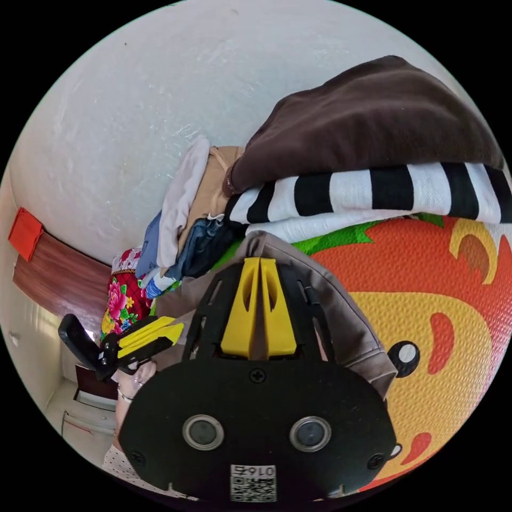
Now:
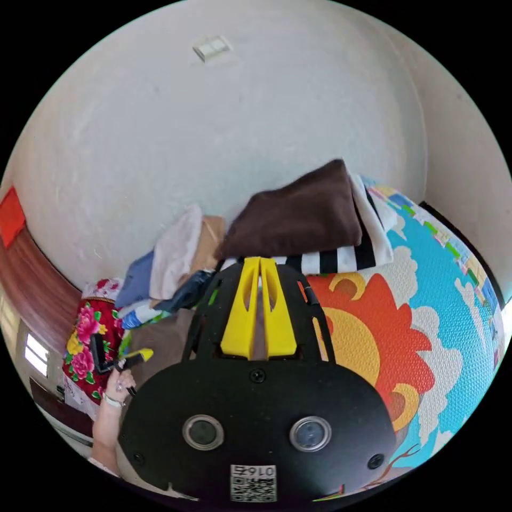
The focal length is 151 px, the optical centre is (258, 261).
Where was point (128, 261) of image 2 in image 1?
[145, 225]
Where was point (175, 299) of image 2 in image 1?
[180, 264]
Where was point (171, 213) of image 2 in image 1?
[174, 157]
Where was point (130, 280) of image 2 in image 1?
[146, 246]
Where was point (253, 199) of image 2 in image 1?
[277, 106]
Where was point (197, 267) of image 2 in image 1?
[197, 215]
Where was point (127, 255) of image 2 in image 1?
[141, 219]
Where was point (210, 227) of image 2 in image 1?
[221, 157]
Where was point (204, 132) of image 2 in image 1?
[190, 51]
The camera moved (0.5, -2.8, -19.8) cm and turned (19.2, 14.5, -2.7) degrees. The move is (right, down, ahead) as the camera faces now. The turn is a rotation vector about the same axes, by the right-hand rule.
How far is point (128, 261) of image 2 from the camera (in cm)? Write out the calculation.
Same point in image 1: (145, 225)
Lens distortion: too large to triangulate
Estimated depth: about 83.4 cm
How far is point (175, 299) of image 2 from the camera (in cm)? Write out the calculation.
Same point in image 1: (180, 264)
Lens distortion: too large to triangulate
Estimated depth: about 48.3 cm
